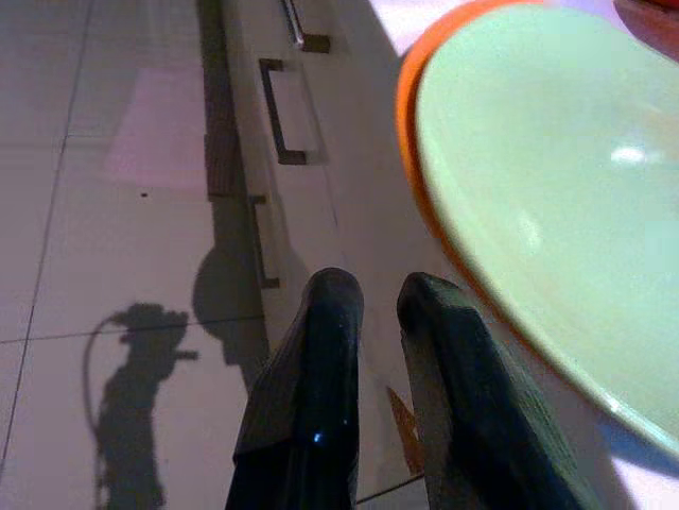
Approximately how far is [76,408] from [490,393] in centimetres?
87.7

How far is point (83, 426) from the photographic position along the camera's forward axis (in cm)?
73.4

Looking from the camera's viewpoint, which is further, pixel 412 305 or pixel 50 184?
pixel 50 184

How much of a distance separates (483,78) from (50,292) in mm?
942

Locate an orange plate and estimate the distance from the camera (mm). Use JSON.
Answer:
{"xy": [408, 117], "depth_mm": 163}

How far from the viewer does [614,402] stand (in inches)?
4.12

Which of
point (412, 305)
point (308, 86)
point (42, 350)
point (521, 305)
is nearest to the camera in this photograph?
point (412, 305)

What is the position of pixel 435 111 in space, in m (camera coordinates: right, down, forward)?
(0.035, -0.054, 0.158)

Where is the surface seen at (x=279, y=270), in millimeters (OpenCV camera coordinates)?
(-98, 23, 676)

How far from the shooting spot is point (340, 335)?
76 millimetres

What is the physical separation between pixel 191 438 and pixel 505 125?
30.54 inches

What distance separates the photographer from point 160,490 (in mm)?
707

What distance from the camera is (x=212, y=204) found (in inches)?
41.11

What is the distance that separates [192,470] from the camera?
733 mm

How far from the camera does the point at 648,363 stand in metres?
0.12

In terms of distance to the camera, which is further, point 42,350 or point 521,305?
point 42,350

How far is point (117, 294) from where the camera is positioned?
0.88 metres

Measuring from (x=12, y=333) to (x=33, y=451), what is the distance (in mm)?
229
